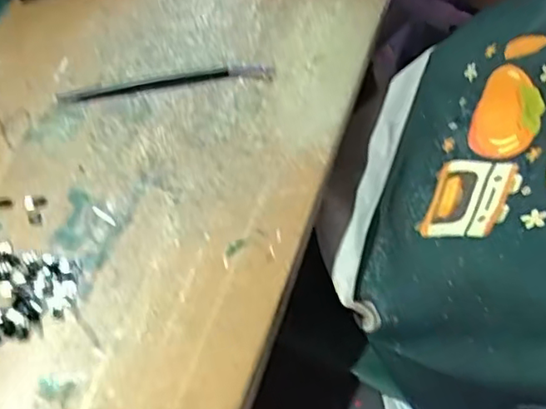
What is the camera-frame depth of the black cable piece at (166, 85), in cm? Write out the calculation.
Edge pixels: (56, 97), (272, 69)
True span across the line of sight ≈ 14.8 cm
Span in the image = √((272 − 56)² + (97 − 69)²) = 218 px
Focal length ≈ 590 px
Distance = focal length × true span ÷ span in the image = 590 × 14.8 ÷ 218 = 40.1 cm
